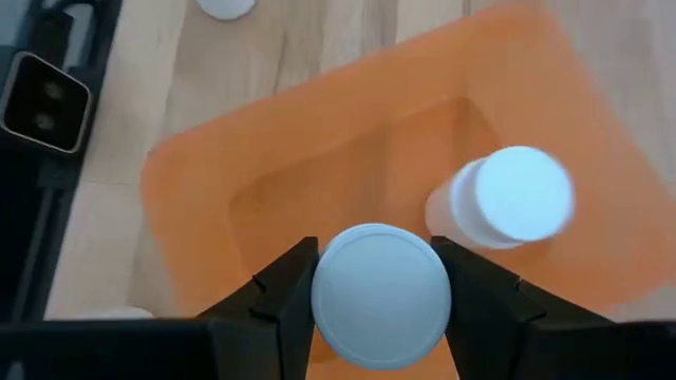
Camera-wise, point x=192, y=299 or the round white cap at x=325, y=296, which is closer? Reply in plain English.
It looks like the round white cap at x=325, y=296 is nearer.

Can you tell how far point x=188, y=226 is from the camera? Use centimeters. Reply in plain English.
Estimated at 19.6 centimetres.

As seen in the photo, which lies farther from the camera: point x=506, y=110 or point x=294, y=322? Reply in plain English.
Looks like point x=506, y=110.

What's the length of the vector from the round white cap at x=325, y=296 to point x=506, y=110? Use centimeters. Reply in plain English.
~17.4 centimetres

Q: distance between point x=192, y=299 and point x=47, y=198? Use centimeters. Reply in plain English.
Close to 10.9 centimetres.

